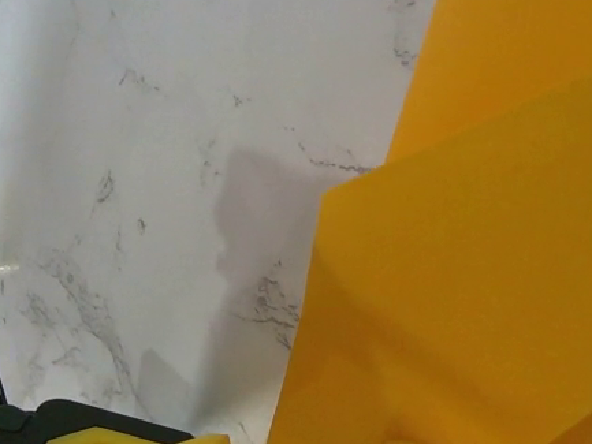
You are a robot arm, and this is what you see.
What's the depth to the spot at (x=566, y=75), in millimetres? ~79 mm.
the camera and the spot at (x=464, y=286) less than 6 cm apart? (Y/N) N.
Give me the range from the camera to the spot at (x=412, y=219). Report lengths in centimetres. ~8.3 cm.
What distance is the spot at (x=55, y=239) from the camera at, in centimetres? ~21.4 cm.
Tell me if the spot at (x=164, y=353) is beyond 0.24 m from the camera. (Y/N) N.
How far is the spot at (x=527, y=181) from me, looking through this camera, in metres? ~0.074 m.
